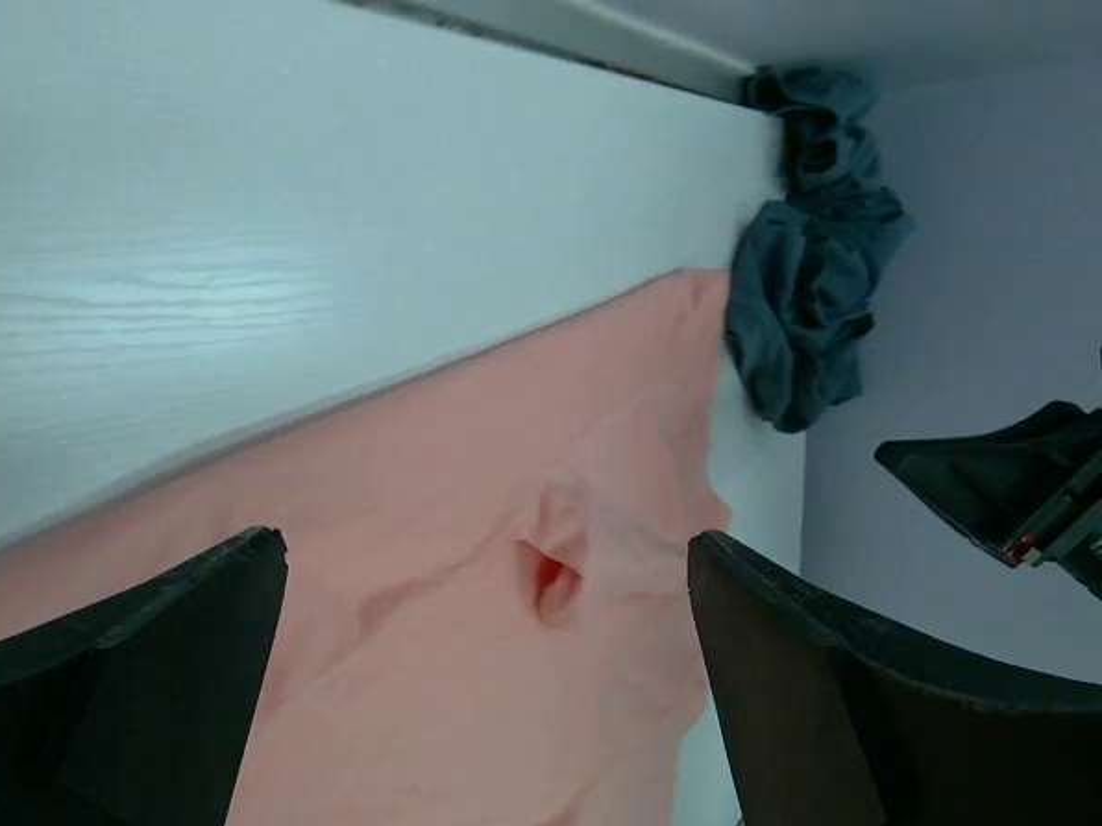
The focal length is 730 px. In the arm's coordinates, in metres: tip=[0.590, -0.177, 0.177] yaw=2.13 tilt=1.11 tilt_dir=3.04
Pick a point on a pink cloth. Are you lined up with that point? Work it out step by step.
Pink cloth: at (483, 688)
Spot straight below the gripper: (147, 473)
Offset right in the image ≈ 0.178 m
Offset up in the image ≈ -0.140 m
Image right, in the arm's axes = (cos(yaw), sin(yaw)) = (cos(2.13), sin(2.13)) = (-0.531, 0.848)
Image up, in the arm's axes = (-sin(yaw), cos(yaw)) = (-0.848, -0.531)
Move = offset right * image right + offset up * image up = 0.178 * (-0.531, 0.848) + (-0.140) * (-0.848, -0.531) = (0.024, 0.225) m
New position = tip + move = (0.590, -0.177) + (0.024, 0.225) = (0.614, 0.048) m
Distance to move = sqrt(0.024^2 + 0.225^2) = 0.226 m
Lined up (within 0.02 m)? 0.226 >= 0.02, so no
